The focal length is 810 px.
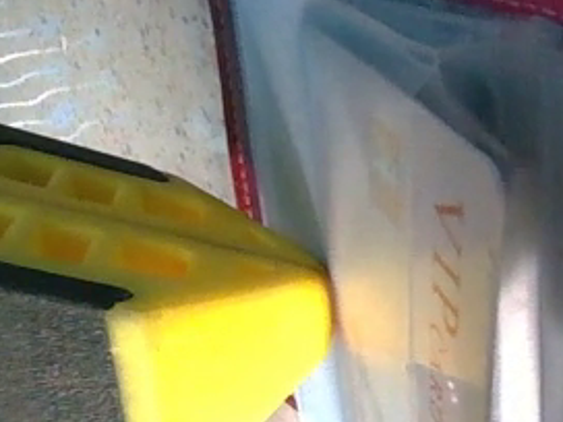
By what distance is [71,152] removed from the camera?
145 millimetres

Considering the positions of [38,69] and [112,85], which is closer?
[112,85]

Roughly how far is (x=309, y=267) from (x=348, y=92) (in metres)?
0.034

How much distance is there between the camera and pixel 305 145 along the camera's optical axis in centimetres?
12.6

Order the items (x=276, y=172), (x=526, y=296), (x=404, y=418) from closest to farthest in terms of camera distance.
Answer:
(x=526, y=296)
(x=404, y=418)
(x=276, y=172)

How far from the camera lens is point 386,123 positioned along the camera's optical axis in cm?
10.1

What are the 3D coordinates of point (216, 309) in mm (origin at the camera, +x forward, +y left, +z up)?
(114, 8, -13)

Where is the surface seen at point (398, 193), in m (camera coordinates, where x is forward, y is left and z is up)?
(0.102, -0.015, 0.002)

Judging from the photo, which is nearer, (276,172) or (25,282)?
(25,282)

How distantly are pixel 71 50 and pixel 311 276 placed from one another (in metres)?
0.169

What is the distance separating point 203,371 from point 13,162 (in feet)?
0.162

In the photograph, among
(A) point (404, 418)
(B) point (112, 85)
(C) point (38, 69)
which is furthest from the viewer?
(C) point (38, 69)

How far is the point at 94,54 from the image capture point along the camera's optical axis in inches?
9.80

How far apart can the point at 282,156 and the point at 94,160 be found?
1.28 inches

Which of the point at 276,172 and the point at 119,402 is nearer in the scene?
the point at 119,402

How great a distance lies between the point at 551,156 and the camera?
8.6 cm

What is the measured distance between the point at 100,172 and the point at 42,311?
41 mm

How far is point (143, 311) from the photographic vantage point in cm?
10.6

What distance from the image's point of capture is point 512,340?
9.7 cm

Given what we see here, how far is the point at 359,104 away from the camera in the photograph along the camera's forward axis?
10.6 cm

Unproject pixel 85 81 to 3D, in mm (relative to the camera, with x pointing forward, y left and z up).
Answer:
(268, 60, 41)

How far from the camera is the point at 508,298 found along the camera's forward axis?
0.095m
